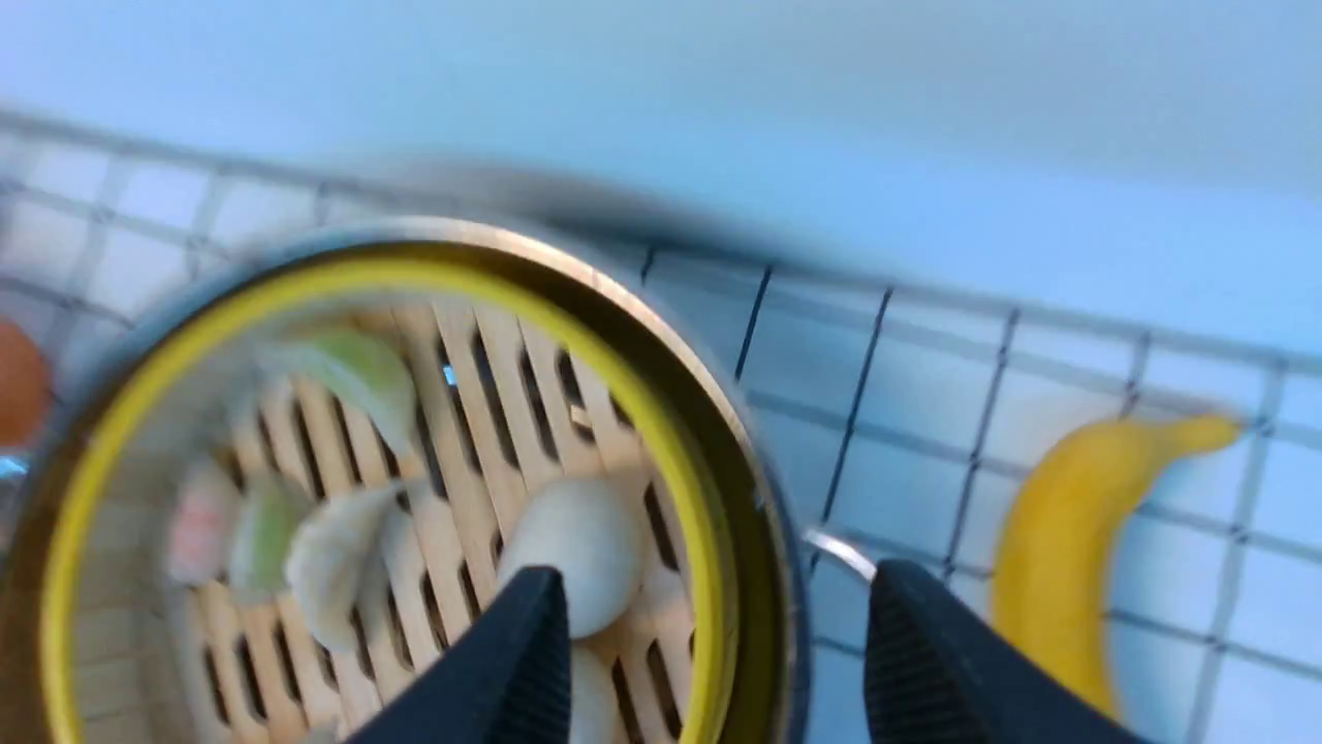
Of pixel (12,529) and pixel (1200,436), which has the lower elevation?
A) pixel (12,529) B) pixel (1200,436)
B)

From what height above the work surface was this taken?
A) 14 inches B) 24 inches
A)

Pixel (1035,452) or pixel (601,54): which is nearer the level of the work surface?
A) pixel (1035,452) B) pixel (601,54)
A)

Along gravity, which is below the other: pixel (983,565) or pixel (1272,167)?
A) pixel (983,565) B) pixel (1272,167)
A)

